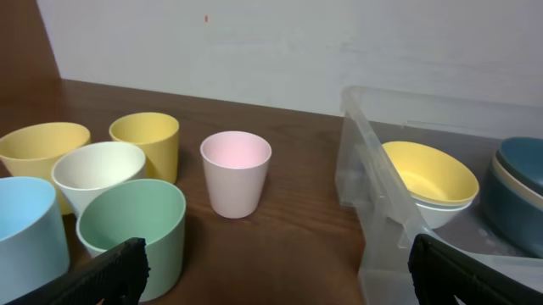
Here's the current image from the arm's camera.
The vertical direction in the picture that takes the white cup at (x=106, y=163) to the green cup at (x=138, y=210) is down.
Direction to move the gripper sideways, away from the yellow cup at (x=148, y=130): right.
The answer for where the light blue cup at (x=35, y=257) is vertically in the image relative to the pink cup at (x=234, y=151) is down.
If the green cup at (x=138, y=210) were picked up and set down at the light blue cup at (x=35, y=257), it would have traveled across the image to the left.
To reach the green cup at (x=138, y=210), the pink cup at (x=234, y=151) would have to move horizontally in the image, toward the left.
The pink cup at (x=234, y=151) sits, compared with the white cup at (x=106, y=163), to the right in the photo.
